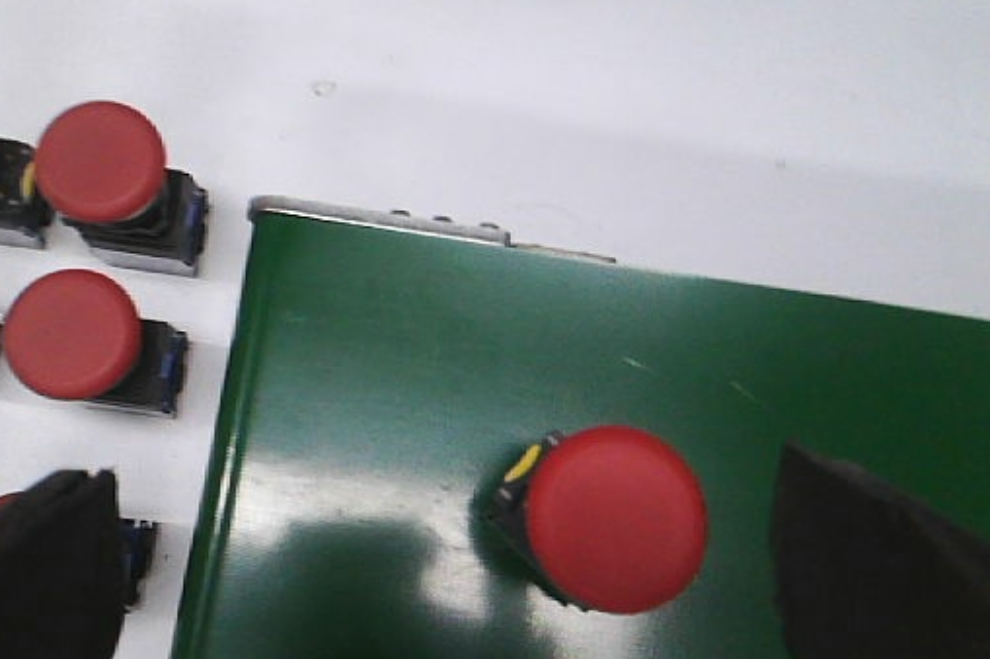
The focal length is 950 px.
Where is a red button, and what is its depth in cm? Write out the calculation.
Location: (612, 502)
Edges: (616, 427), (616, 611)
Size in pixels = 611 - 427 = 184 px
Real size ~ 3.5 cm
Distance from the camera = focal length * real size / size in pixels = 950 * 3.5 / 184 = 18.1 cm
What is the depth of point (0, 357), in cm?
33.7
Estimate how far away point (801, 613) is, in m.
0.097
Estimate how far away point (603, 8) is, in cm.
38.4
